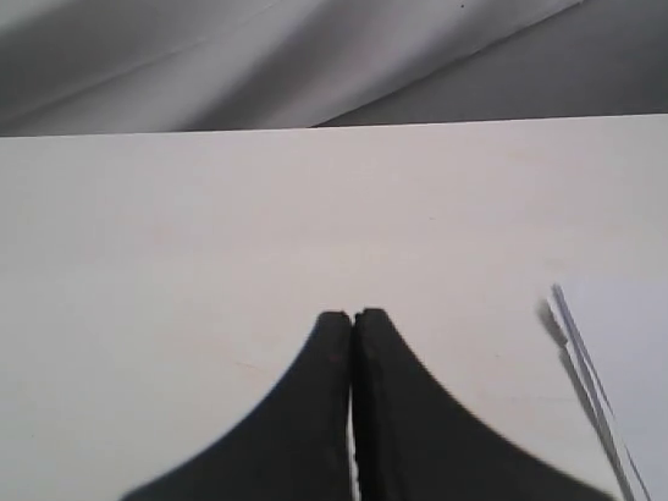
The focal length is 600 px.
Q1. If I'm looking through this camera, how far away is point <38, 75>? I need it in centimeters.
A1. 83.5cm

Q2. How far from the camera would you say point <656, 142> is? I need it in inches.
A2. 24.7in

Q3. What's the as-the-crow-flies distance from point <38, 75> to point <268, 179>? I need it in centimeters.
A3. 45.8cm

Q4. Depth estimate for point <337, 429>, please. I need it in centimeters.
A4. 7.6cm

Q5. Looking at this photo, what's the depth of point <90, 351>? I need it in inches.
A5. 15.5in

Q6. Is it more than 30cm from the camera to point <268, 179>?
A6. yes

